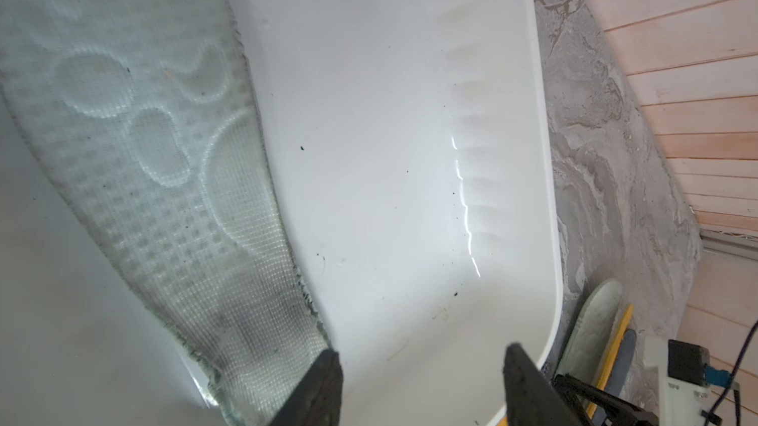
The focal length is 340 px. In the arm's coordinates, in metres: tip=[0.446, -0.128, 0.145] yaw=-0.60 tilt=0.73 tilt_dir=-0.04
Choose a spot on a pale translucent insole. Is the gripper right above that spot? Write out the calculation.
Pale translucent insole: at (116, 49)
Where the gripper would land: (295, 247)
Gap right in the picture ≈ -0.068 m
Gap up in the picture ≈ 0.092 m
Picture right, in the arm's axes = (cos(yaw), sin(yaw)) = (cos(-0.60), sin(-0.60)) = (0.825, -0.565)
Picture up, in the arm's axes = (-sin(yaw), cos(yaw)) = (0.565, 0.825)
Move = gap right * picture right + gap up * picture up = -0.068 * (0.825, -0.565) + 0.092 * (0.565, 0.825) = (-0.004, 0.114) m
Target = tip + move = (0.446, -0.128) + (-0.004, 0.114) = (0.442, -0.014) m
Distance to move = sqrt((-0.004)^2 + 0.114^2) = 0.114 m
Lined up (within 0.02 m)? 0.114 >= 0.02, so no
